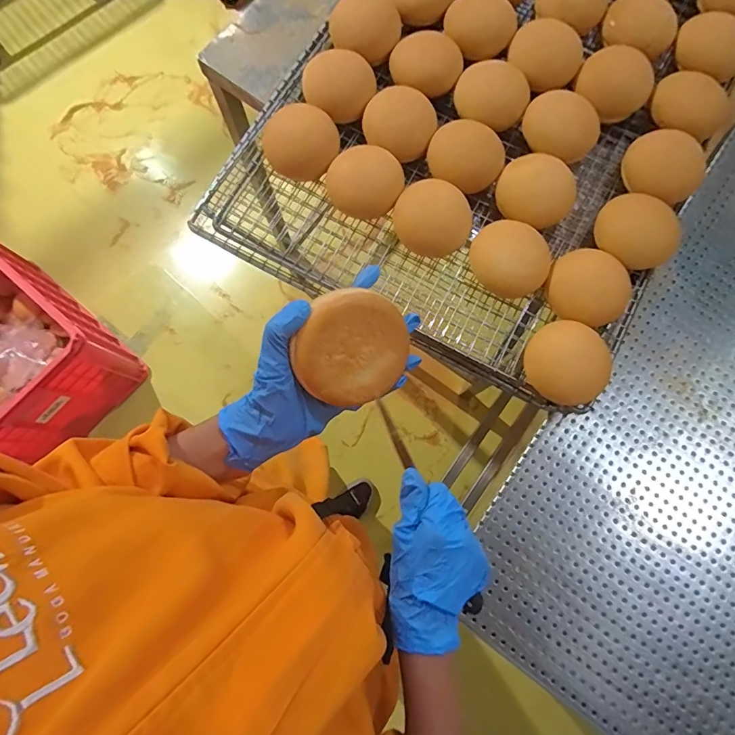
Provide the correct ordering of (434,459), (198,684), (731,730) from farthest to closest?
(434,459), (731,730), (198,684)

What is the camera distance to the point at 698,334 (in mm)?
575

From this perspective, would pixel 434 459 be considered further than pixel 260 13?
Yes

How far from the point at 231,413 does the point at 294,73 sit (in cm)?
54.0

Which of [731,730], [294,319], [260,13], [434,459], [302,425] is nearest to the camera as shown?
[294,319]

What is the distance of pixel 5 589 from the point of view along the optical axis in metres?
0.199

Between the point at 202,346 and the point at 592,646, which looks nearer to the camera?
the point at 592,646

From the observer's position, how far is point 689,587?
519 mm

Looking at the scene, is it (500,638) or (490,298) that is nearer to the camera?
(500,638)

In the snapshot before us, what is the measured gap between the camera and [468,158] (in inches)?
21.92

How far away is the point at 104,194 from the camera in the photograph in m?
1.595

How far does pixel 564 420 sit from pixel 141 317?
1.450 meters

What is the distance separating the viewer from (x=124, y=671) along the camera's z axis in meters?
0.188

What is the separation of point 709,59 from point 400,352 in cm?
64.2

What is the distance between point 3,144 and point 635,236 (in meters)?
2.015

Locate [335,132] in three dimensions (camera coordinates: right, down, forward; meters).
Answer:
(-0.042, -0.309, 0.577)

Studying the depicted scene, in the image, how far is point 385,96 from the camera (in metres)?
0.580

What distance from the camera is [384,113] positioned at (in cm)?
58.1

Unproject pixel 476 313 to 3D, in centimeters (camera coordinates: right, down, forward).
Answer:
(14.3, -7.0, 57.2)

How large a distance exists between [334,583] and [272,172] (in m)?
0.523

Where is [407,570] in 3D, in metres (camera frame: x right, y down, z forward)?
(0.032, 0.160, 0.345)

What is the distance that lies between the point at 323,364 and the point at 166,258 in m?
1.479

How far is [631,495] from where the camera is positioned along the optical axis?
53.8 centimetres
